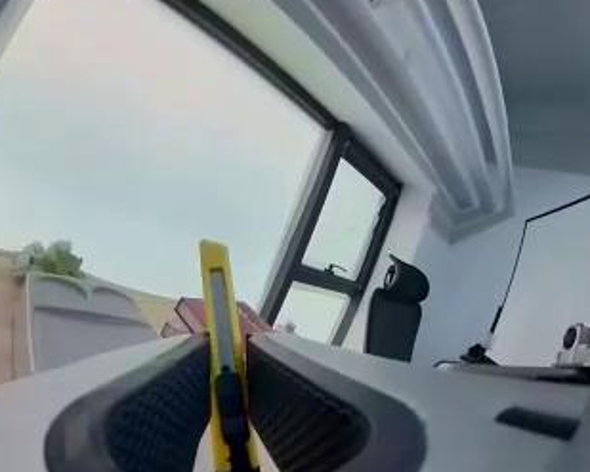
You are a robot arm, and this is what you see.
What is the distance between the camera and the surface at (325, 289)? Round it. Tell me briefly.
Looks like 198 cm.
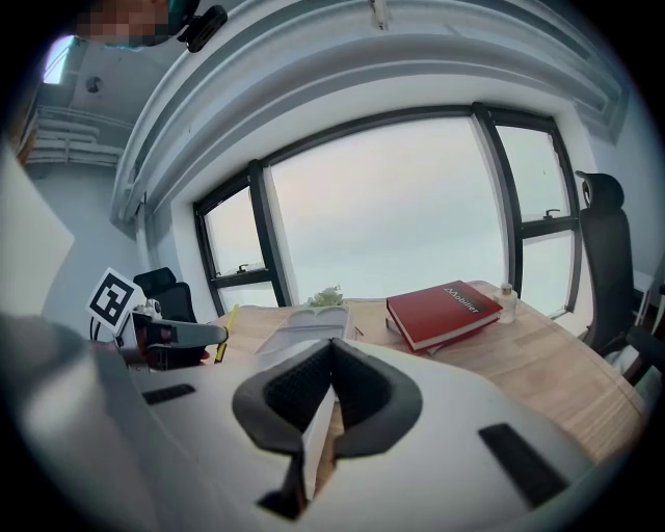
What is the distance between the camera and the surface at (421, 155)? Round it. Tell me briefly.
Looks like 78 cm.
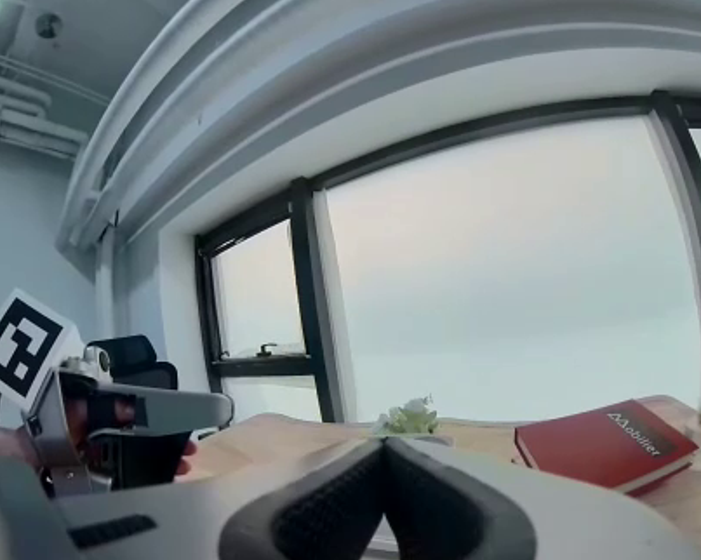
What is the distance between the camera and the surface at (609, 214)? Round it. Tell me briefly.
Looks like 69 cm.
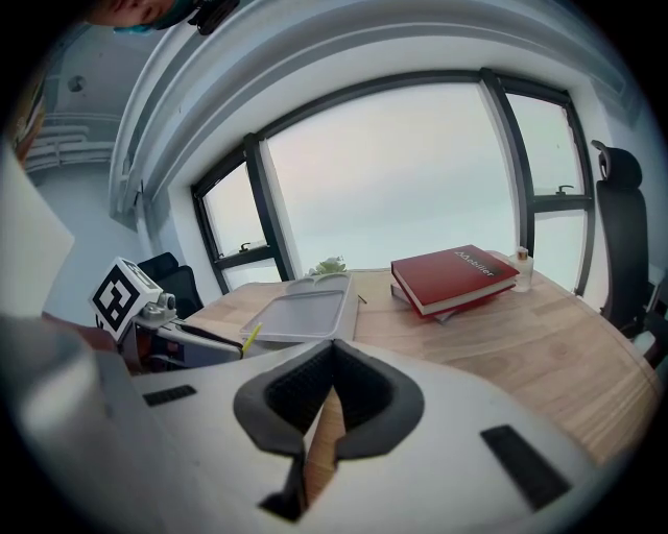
What is the distance between the camera and the surface at (255, 246)? Round it. Tell me briefly.
Looks like 123 cm.
